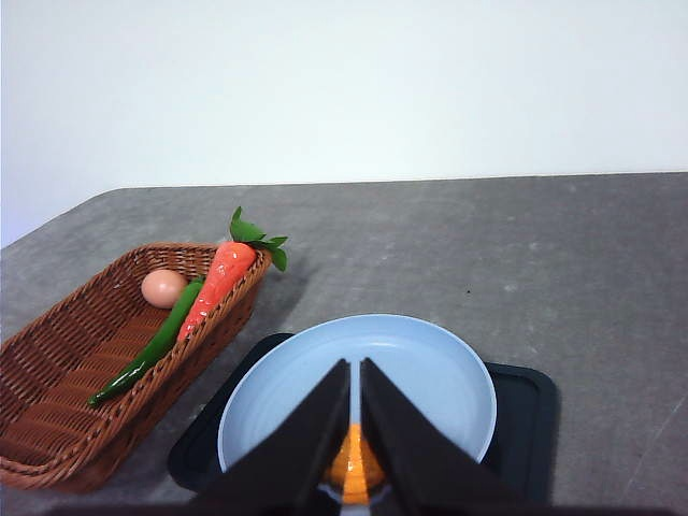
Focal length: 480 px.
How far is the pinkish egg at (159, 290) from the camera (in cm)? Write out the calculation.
True size ≈ 4.2 cm
Endpoints: (151, 305), (171, 270)
Size in pixels = √((171 - 151)² + (305 - 270)²) = 40 px
Depth = focal length · true size / size in pixels = 480 · 4.2 / 40 = 50.4 cm
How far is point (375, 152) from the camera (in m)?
0.76
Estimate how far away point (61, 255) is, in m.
0.76
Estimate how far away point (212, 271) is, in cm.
48.3
